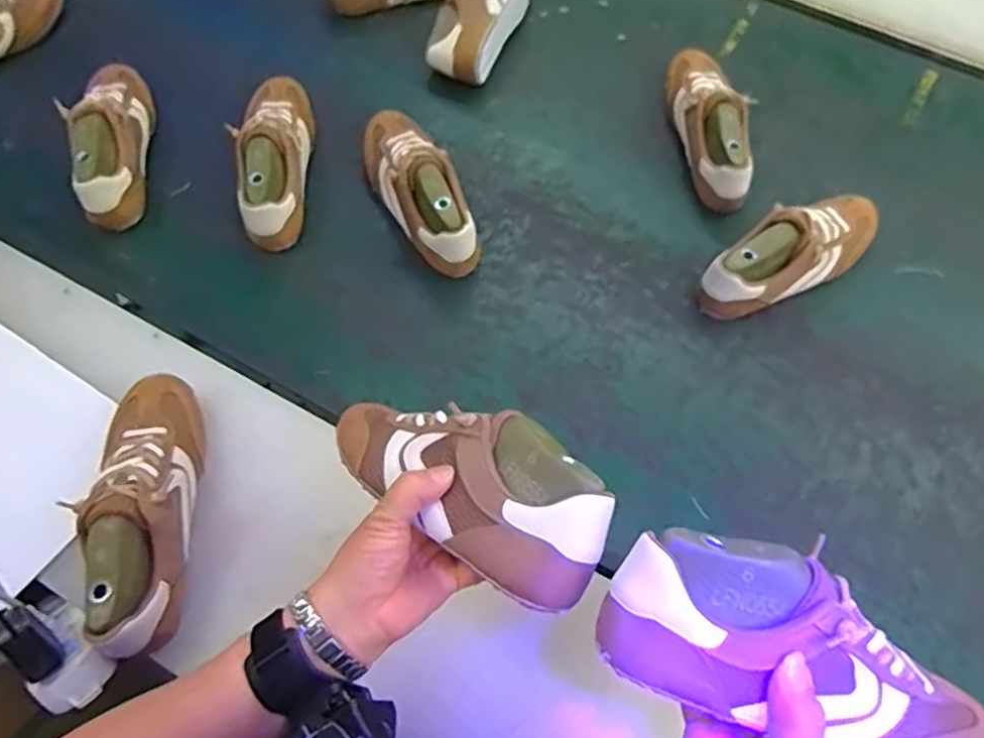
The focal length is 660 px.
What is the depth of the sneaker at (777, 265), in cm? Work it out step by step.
Opposite edges: (698, 288), (878, 213)
Physical size across the line of sight ≈ 21.6 cm
Apparent size = √((878 - 698)² + (288 - 213)²) = 195 px
Depth = focal length × physical size / apparent size = 660 × 21.6 / 195 = 73.1 cm
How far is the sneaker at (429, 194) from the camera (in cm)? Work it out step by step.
Opposite edges: (370, 118), (477, 265)
Physical size across the line of sight ≈ 20.8 cm
Apparent size = √((477 - 370)² + (265 - 118)²) = 182 px
Depth = focal length × physical size / apparent size = 660 × 20.8 / 182 = 75.4 cm
